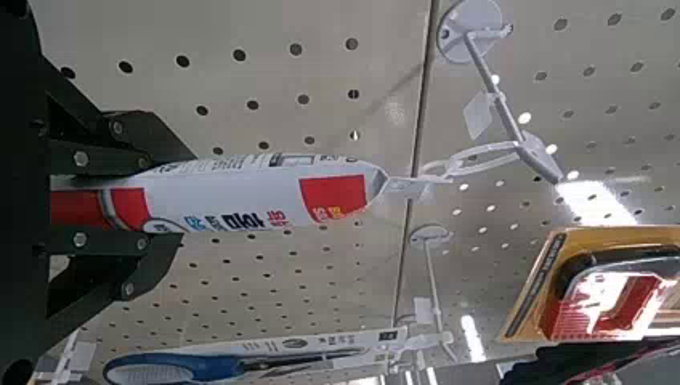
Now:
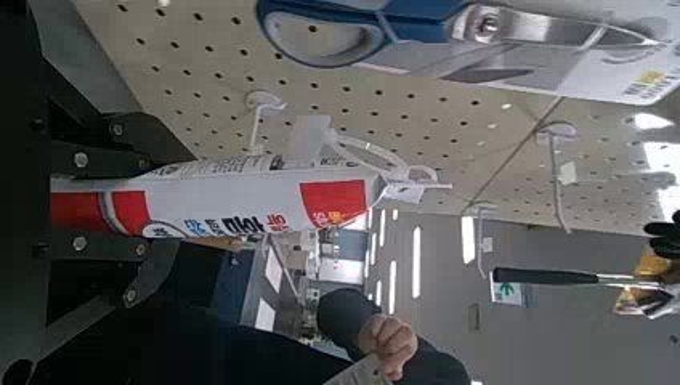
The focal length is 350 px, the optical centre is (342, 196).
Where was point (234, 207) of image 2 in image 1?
moved
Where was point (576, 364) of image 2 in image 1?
out of view
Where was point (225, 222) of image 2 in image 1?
on the gripper
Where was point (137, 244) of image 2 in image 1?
on the gripper
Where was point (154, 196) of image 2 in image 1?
moved
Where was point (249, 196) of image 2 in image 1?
moved
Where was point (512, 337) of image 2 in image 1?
out of view
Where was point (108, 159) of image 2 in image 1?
on the gripper
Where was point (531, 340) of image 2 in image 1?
out of view
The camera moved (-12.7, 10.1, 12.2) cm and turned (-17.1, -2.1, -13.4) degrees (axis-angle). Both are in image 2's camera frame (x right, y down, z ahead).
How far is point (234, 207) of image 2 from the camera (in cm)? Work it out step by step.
Match in image 1: it moved, so can't triangulate
Depth by eye ≈ 10.3 cm
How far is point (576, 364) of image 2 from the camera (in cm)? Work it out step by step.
Match in image 1: out of view, so can't triangulate
Depth by eye ≈ 192.1 cm
